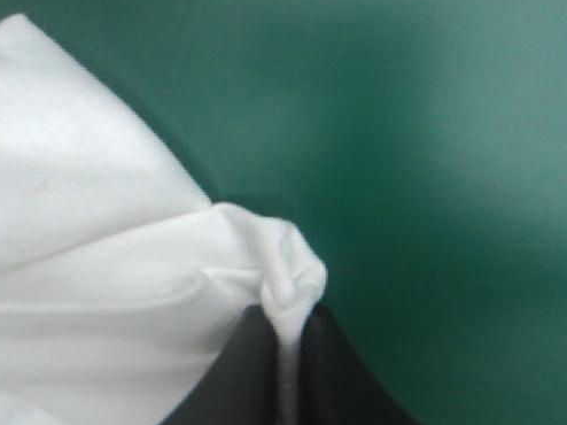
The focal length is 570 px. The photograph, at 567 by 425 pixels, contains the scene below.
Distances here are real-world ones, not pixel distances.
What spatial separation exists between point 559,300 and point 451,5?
60 millimetres

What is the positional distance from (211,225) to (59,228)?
3.1 centimetres

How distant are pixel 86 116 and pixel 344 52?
5.2cm

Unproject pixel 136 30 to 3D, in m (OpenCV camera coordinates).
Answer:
(-0.028, -0.035, 0.108)

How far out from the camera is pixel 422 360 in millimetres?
121

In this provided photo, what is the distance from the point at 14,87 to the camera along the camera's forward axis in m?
0.113

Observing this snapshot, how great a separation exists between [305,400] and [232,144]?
0.161ft

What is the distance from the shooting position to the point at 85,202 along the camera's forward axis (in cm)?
11.6

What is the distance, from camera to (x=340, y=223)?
0.377ft

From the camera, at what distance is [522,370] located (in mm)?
117

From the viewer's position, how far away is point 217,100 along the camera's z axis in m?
0.108

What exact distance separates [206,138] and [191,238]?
0.021 meters

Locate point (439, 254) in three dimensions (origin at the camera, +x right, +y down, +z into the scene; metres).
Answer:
(0.031, 0.008, 0.114)

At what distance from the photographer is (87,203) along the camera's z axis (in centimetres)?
11.6

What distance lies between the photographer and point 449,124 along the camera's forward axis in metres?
0.104

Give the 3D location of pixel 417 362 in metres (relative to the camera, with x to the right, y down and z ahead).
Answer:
(0.028, 0.032, 0.121)

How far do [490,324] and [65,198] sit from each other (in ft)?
0.294

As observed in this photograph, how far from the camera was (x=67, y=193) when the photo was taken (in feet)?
0.378
